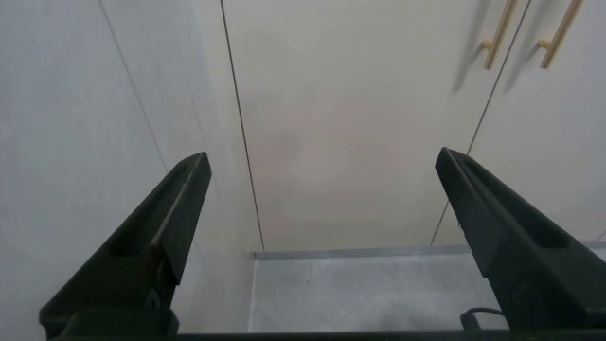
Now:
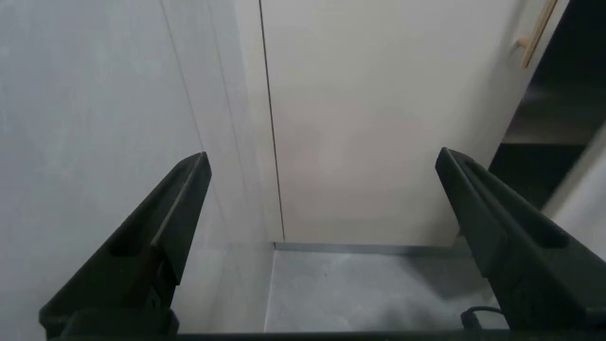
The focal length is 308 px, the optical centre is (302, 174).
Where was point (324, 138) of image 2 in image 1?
[297, 144]
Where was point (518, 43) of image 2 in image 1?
[482, 44]
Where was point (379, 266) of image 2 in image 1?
[361, 269]
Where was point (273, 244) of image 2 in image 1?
[252, 254]
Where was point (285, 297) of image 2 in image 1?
[267, 307]
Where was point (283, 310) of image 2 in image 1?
[265, 320]
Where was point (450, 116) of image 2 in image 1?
[422, 118]
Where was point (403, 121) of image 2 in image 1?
[376, 124]
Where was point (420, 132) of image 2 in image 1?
[394, 134]
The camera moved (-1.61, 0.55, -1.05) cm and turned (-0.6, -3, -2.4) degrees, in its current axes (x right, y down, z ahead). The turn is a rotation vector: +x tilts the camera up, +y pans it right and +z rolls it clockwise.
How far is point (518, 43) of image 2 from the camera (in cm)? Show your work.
Match in image 1: (482, 44)
Lens distortion: small
Corrected for the turn = (482, 44) rotated by (0.6, 3, 2.4) degrees = (511, 44)
Disparity in x = 511 - 518 = -7 px, too small to triangulate
Depth by eye ≈ 42.1 cm
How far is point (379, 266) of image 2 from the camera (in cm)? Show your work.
Match in image 1: (361, 269)
Lens distortion: small
Corrected for the turn = (361, 269) rotated by (0.6, 3, 2.4) degrees = (374, 269)
Disparity in x = 374 - 379 = -5 px, too small to triangulate
Depth by eye ≈ 80.0 cm
